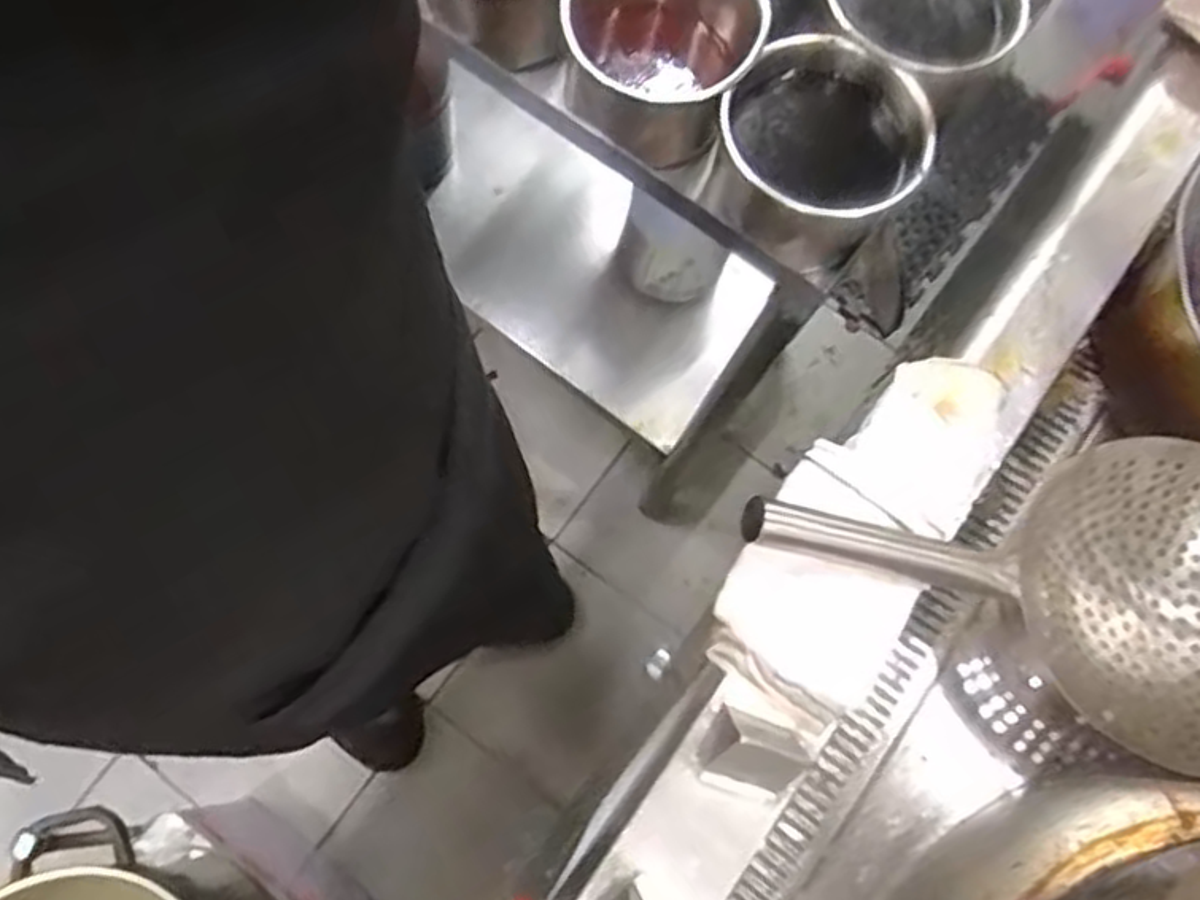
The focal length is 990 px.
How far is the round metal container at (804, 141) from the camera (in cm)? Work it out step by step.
Edges: (882, 58), (747, 240)
Actual size ≈ 17.7 cm
Apparent size = √((882 − 747)² + (240 − 58)²) = 227 px
Distance = focal length × actual size / apparent size = 990 × 17.7 / 227 = 77.2 cm
